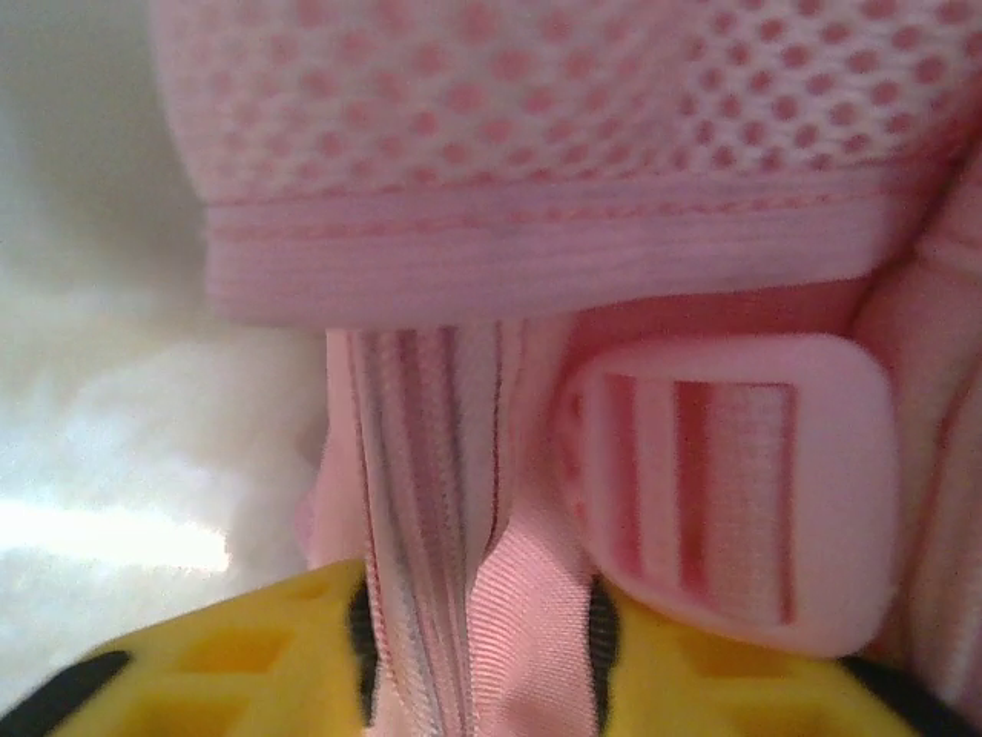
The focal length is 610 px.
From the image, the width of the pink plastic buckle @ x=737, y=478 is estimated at 3.3 cm.
